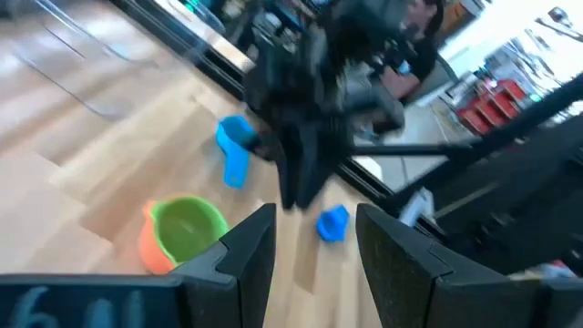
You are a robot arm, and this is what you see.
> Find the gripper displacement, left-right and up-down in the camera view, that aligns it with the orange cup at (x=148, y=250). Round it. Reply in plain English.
6 in to the left and 5 in down, then it's aligned.
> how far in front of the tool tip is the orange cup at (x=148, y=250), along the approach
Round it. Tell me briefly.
Approximately 6 in.
